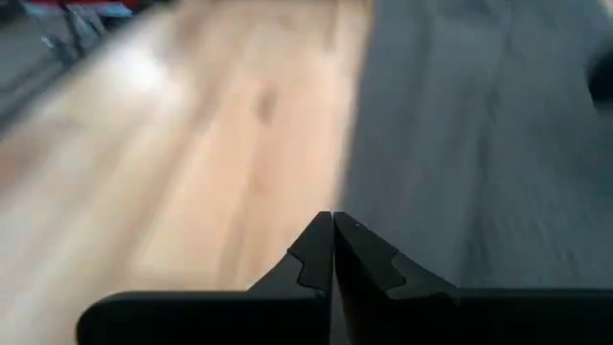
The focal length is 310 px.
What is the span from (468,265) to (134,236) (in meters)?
0.158

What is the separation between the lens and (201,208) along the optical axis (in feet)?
0.522

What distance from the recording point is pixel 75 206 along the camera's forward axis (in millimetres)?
162

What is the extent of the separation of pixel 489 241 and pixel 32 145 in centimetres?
27.5

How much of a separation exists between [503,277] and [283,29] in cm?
28.3

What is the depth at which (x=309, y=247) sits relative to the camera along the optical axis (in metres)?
0.076

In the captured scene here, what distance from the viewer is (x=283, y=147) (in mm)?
191

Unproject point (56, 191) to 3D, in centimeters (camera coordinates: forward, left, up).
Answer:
(17.0, 13.7, -1.0)

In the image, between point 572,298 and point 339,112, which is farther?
point 339,112

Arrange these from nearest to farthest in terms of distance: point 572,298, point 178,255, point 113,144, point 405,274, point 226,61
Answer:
point 572,298 < point 405,274 < point 178,255 < point 113,144 < point 226,61

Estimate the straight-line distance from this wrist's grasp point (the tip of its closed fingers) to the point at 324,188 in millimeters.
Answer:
59

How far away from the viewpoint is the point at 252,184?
0.170m

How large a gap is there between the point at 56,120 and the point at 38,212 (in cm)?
8.9

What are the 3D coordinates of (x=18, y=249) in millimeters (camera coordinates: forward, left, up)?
(144, 134, -35)

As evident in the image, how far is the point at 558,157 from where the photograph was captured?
0.188 meters

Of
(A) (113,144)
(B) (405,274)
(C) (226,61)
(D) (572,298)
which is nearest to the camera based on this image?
(D) (572,298)

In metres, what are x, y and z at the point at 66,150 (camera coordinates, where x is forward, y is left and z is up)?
(0.193, 0.150, 0.014)

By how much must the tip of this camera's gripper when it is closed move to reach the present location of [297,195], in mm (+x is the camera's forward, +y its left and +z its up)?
(55, 15, 7)

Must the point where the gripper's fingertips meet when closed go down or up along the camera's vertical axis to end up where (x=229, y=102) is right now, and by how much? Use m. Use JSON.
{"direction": "up", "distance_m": 0.071}

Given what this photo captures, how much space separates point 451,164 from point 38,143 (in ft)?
0.849

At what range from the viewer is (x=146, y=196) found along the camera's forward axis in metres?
0.166

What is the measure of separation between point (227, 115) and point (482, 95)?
186 millimetres

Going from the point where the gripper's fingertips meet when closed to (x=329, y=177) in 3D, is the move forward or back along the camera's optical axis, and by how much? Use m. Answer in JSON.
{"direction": "forward", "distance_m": 0.064}

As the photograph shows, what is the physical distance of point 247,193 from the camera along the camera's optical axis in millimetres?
166

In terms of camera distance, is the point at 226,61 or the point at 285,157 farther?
the point at 226,61

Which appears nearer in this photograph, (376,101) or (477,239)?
(477,239)

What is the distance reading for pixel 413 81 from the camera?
24.0 centimetres
